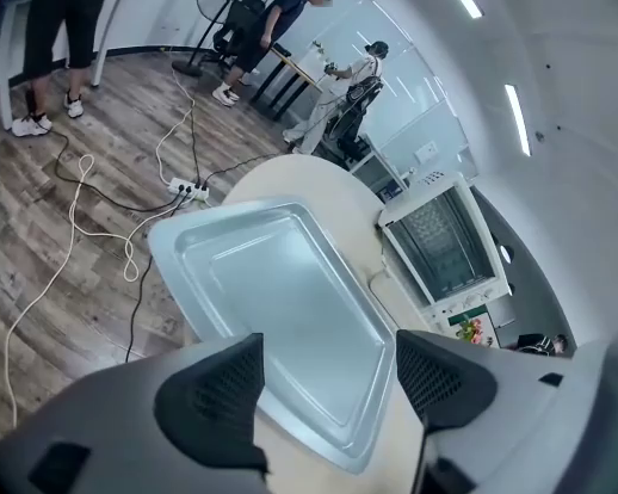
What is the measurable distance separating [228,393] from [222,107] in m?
2.334

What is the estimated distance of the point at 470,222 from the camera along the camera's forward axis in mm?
368

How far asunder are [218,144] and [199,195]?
60.9cm

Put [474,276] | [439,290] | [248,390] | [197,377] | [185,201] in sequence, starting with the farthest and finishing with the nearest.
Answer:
[185,201] → [439,290] → [474,276] → [248,390] → [197,377]

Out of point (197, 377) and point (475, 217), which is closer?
point (197, 377)

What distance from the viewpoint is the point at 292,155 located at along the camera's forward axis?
380mm

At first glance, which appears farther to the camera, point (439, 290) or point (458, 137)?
point (458, 137)

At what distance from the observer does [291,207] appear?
0.822 feet

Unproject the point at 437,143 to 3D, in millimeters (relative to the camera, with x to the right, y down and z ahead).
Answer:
(2499, -2103, 2771)

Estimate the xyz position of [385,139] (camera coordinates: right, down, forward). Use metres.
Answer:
(1.422, -2.089, 2.949)

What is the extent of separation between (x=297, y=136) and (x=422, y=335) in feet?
8.121

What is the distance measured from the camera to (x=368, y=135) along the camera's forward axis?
271.7 centimetres

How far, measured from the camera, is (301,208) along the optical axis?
259 mm

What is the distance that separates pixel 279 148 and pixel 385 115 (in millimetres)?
2220

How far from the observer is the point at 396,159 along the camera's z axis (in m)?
3.192

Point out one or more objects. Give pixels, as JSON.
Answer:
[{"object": "tray", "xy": [279, 301]}]

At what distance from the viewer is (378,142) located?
3025 mm

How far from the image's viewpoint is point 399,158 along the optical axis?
3165 mm
